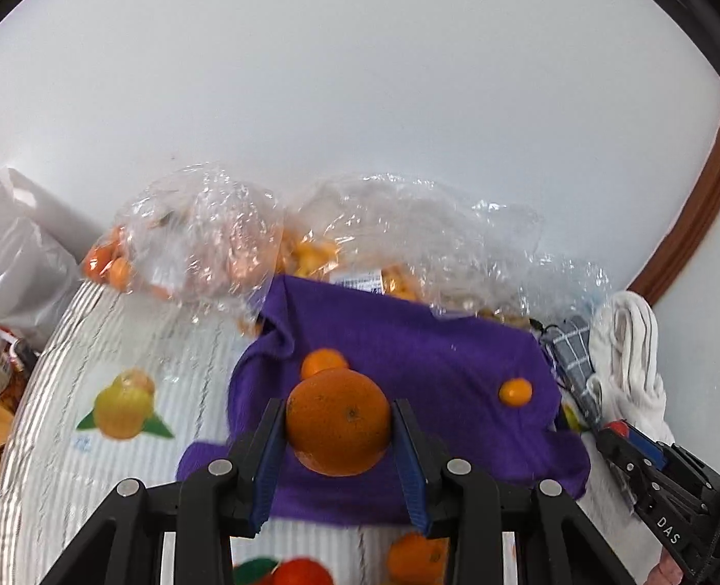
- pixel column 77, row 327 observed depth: 22 centimetres
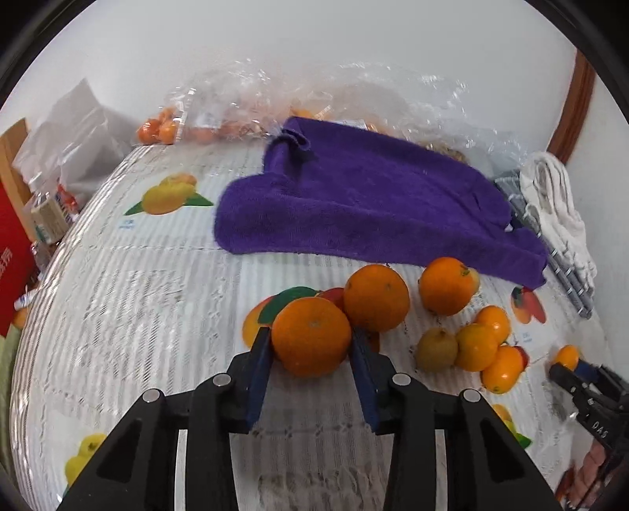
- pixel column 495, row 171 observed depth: 35 centimetres
